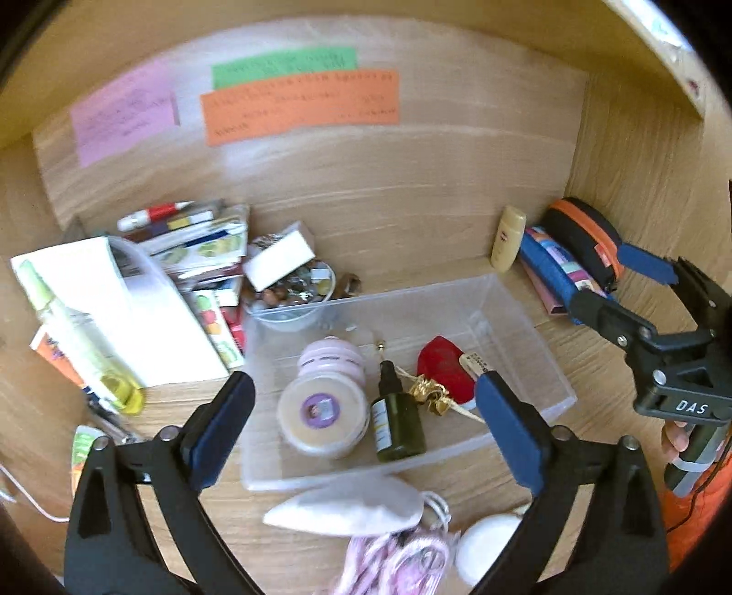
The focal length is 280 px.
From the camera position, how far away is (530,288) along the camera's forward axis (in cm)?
37.9

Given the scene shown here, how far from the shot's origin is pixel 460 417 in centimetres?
24.6

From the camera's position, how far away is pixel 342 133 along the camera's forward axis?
26.5 cm

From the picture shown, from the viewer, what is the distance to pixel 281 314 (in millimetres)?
257

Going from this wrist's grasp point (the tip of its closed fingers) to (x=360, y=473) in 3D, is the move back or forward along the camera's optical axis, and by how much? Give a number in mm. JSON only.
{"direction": "forward", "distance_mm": 20}

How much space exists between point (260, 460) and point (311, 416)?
0.052 metres

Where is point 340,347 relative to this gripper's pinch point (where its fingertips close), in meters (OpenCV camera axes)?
(-0.021, 0.008, 0.102)

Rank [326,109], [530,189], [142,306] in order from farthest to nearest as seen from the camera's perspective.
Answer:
[530,189] > [326,109] > [142,306]

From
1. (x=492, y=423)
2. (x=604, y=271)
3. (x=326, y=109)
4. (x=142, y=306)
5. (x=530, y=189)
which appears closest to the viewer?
(x=492, y=423)

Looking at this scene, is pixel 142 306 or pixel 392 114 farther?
pixel 392 114

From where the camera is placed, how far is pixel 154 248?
213 mm

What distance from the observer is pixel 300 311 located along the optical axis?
259mm

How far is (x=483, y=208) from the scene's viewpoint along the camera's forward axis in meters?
0.374

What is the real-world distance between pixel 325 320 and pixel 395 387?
0.095 m

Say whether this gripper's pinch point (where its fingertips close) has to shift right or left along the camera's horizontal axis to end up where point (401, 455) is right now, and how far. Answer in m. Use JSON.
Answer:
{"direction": "right", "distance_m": 0.027}

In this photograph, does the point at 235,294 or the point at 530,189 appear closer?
the point at 235,294

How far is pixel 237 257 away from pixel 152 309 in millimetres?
96

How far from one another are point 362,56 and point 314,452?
0.353 meters

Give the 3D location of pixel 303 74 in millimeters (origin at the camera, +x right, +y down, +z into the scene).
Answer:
(-62, -218, 208)

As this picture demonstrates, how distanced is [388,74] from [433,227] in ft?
0.698

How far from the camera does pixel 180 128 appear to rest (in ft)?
0.674

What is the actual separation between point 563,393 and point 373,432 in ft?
0.566

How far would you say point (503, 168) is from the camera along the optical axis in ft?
1.094

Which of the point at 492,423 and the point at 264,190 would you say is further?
the point at 264,190

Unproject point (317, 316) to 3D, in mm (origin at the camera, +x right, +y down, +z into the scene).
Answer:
(-47, 20, 270)

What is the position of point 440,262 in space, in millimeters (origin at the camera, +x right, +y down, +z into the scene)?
(114, -53, 419)

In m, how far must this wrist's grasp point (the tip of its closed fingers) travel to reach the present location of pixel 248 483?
0.116
